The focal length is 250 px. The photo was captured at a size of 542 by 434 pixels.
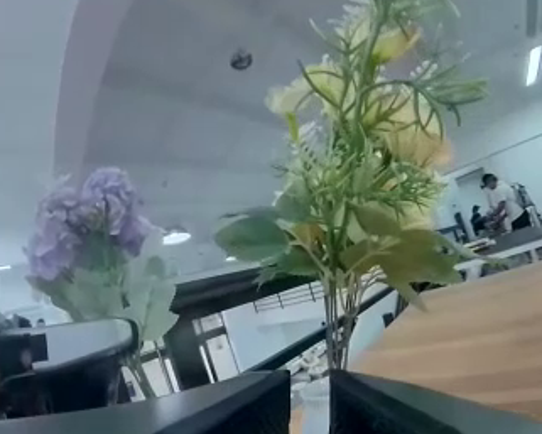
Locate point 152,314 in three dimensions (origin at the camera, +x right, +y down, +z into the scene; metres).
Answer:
(-0.096, 0.076, 0.188)

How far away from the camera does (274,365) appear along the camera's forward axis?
0.578m

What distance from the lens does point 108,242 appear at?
199 millimetres

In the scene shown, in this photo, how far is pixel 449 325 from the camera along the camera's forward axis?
437 millimetres

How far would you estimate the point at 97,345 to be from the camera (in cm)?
14.4

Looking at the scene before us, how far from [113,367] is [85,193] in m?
0.136

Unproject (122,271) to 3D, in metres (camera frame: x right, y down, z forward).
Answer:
(-0.125, 0.042, 0.198)

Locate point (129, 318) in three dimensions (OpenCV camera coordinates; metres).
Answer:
(-0.113, 0.076, 0.180)

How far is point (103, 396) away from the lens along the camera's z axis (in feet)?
0.447

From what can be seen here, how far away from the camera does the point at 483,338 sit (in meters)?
0.317

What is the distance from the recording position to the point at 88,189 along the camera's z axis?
0.192 m

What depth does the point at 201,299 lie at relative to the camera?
499 mm

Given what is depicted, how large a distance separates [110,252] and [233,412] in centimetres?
18.4

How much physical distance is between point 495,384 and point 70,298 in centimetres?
46.2

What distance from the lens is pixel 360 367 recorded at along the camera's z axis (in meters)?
0.415

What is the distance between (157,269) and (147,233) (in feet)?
0.123

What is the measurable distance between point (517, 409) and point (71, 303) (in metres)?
0.437

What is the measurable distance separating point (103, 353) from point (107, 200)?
0.381ft

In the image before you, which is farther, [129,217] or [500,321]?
[500,321]
